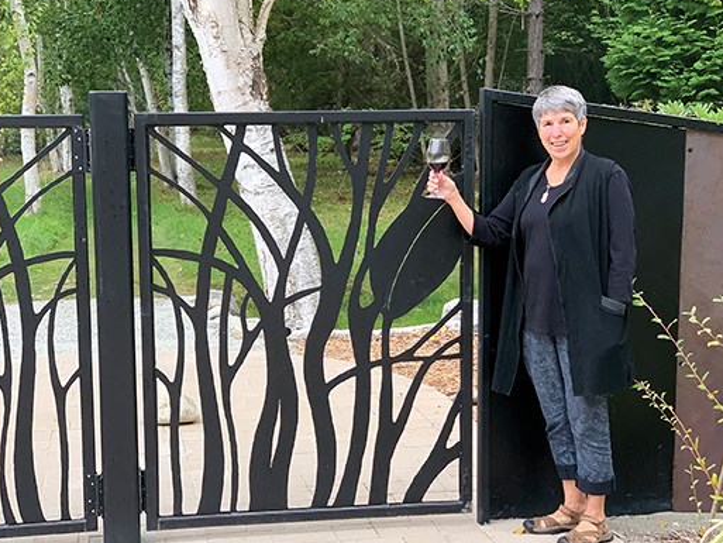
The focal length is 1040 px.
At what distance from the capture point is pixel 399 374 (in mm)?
7795

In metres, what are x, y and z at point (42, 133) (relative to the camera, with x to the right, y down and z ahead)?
(-7.80, -3.38, 25.29)

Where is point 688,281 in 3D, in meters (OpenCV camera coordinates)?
(1.40, 0.04, 4.47)

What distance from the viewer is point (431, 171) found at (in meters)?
4.17

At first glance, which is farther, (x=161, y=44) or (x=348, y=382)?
(x=161, y=44)

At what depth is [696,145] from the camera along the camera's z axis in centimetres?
442

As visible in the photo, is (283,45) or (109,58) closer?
(109,58)

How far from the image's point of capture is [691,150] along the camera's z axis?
4416mm

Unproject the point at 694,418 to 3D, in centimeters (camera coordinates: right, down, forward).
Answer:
(146, 64, 458)

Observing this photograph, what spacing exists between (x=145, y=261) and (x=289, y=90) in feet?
73.0

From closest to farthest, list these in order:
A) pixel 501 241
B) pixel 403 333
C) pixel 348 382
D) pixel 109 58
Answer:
pixel 501 241
pixel 348 382
pixel 403 333
pixel 109 58

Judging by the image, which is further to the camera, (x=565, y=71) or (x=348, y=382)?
(x=565, y=71)

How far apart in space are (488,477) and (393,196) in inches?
601

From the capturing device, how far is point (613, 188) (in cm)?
396

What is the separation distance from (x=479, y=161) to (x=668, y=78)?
12.3 meters

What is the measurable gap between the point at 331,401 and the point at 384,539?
228 centimetres

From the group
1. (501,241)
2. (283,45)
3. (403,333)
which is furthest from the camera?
(283,45)

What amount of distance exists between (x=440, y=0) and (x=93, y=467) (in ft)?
53.5

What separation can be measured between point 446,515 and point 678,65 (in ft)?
42.0

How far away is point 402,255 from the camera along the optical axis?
4.38m

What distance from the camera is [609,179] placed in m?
3.97

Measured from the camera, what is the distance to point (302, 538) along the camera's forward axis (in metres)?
4.34

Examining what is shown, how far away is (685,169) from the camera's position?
441 cm
